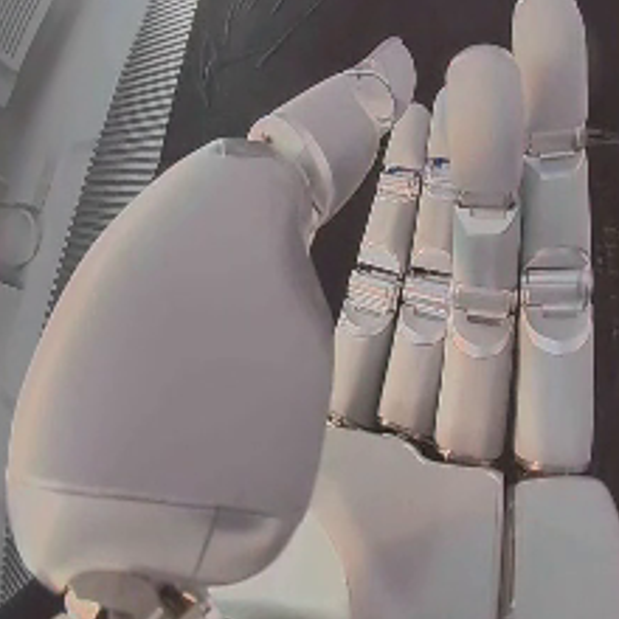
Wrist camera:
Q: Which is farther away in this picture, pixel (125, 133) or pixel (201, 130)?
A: Pixel (125, 133)
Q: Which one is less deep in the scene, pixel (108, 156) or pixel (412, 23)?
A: Pixel (412, 23)
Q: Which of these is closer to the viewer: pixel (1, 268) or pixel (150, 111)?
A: Pixel (150, 111)
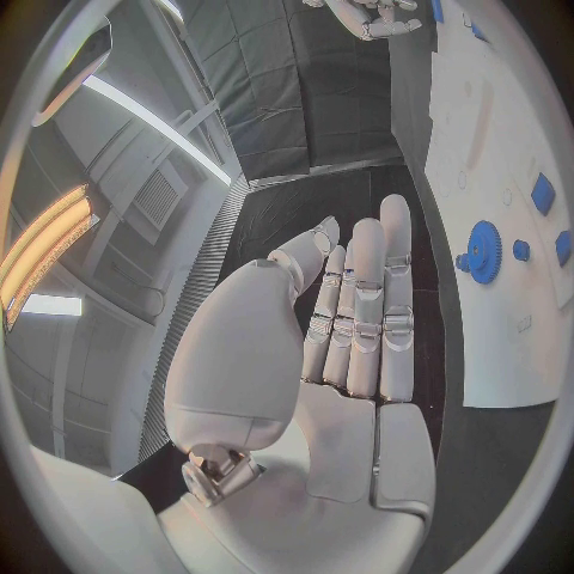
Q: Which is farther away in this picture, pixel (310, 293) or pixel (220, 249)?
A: Pixel (220, 249)
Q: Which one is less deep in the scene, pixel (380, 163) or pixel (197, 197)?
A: Pixel (380, 163)
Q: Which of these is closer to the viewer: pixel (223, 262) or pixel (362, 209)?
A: Pixel (362, 209)
